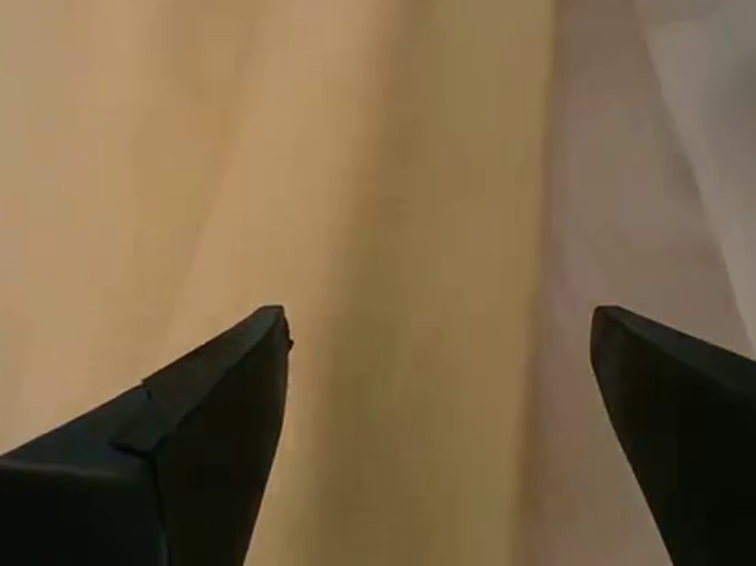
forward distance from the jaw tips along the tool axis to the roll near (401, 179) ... 9.6 cm
